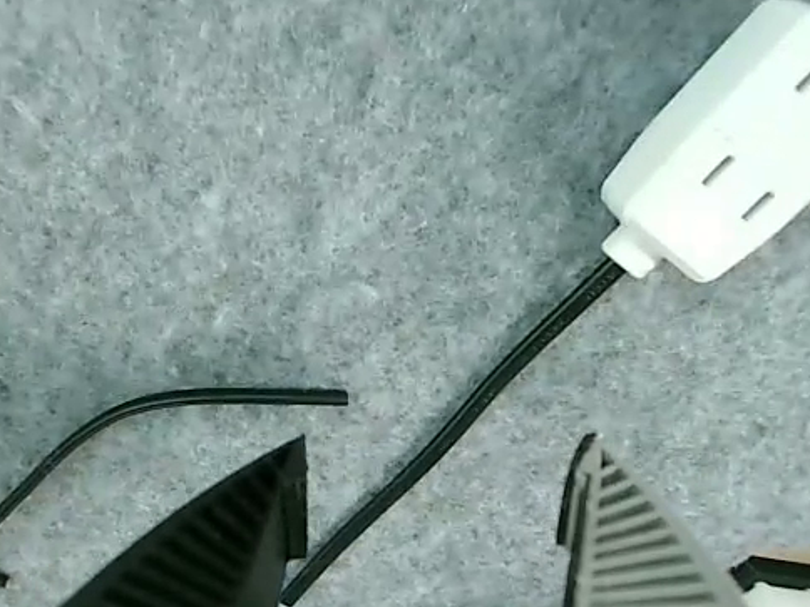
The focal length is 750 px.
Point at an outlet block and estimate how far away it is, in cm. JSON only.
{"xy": [740, 139], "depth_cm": 14.1}
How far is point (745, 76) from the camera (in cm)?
13.6
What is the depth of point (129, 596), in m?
0.092
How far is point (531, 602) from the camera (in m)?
0.221
